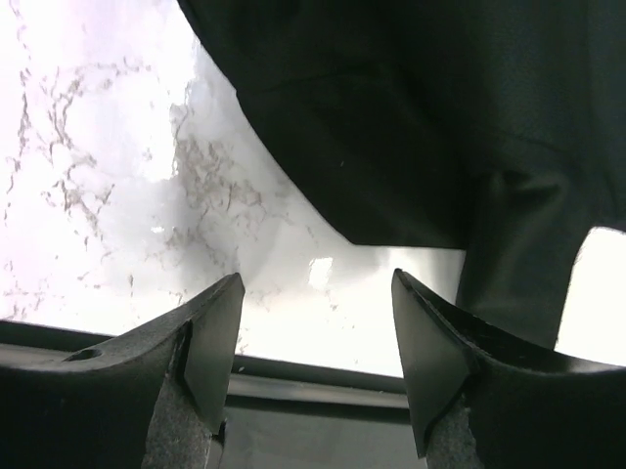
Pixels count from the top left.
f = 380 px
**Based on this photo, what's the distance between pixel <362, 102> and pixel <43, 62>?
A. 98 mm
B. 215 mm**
A

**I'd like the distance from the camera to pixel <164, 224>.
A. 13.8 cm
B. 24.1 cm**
A

